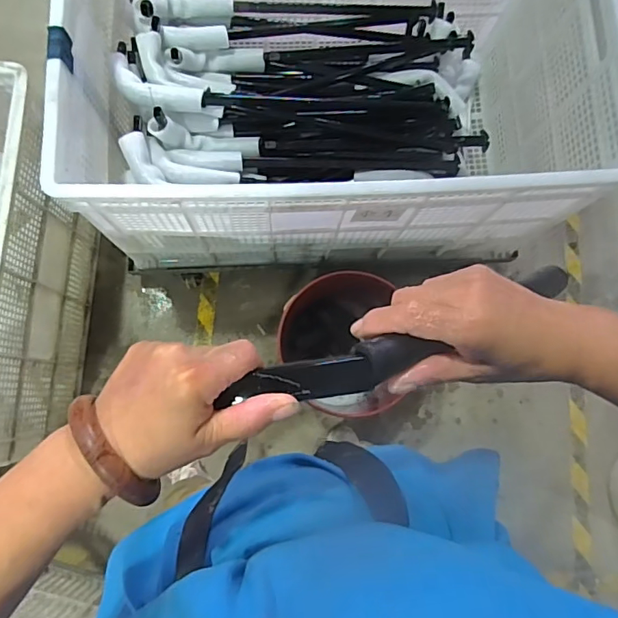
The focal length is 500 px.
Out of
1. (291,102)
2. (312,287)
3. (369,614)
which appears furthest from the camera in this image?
(291,102)

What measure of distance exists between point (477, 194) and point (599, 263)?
81.4 centimetres

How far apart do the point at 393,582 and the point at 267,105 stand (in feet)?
3.71

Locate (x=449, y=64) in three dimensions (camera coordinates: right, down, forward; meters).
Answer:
(0.421, -0.737, 1.511)

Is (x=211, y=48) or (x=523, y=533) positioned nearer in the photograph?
(x=211, y=48)

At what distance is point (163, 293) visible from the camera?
1.45 metres

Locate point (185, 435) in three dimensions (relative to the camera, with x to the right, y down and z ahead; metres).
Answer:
(-0.072, 0.072, 0.287)

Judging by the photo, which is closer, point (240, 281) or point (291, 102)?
point (291, 102)

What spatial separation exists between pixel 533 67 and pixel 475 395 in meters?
0.88

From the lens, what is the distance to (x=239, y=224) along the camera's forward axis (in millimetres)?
1031

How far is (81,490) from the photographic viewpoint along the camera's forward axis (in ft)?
0.91

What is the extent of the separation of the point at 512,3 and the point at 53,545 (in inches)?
61.39

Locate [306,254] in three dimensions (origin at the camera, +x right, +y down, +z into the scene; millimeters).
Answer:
(-8, -150, 1375)

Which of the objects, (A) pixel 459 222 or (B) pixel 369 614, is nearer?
(B) pixel 369 614

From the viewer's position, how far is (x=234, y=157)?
113.5cm

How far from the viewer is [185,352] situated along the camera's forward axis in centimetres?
30.3

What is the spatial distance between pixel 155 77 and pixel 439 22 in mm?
781

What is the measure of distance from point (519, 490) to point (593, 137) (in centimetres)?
95.5

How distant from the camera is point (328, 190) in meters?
0.86

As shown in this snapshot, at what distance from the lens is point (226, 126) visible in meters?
1.20

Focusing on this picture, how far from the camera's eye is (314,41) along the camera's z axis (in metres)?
1.42

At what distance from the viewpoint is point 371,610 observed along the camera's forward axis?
25.3 centimetres

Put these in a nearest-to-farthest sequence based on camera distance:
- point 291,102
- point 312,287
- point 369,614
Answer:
point 369,614 < point 312,287 < point 291,102
